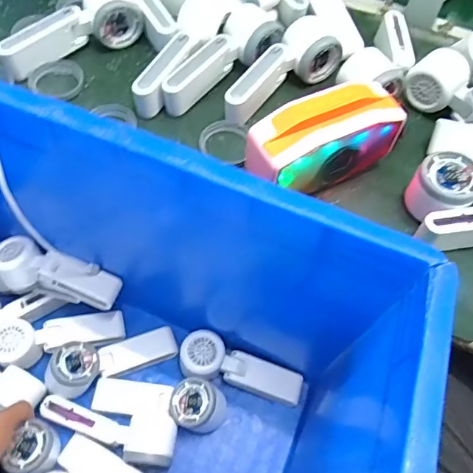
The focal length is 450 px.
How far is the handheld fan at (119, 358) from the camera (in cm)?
59.6
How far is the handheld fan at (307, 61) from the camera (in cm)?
51.5
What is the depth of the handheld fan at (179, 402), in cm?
57.0
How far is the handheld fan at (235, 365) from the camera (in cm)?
59.8
